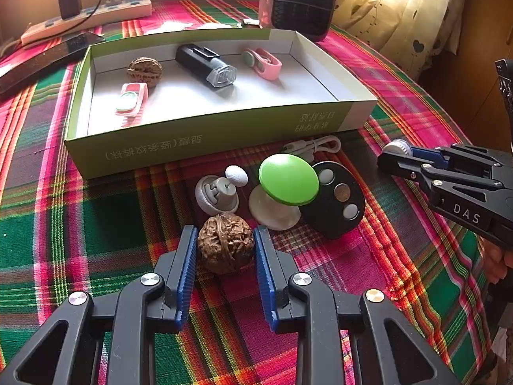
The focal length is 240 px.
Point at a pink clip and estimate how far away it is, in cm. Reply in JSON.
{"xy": [261, 62], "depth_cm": 22.4}
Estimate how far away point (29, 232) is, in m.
0.113
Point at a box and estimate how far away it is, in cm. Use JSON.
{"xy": [208, 136], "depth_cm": 14.7}
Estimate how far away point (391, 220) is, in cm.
14.6
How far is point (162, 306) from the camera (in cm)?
6.8
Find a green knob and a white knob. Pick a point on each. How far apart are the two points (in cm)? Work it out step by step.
Green knob: pixel (288, 179), depth ≈ 12.2 cm
White knob: pixel (219, 193), depth ≈ 12.4 cm
Gap in the image plane ≈ 3.6 cm
Depth gap = 12.4 − 12.2 = 0.2 cm
Straight-line distance = √(gap in the image plane² + depth gap²) = √(3.6² + 0.2²) = 3.6 cm
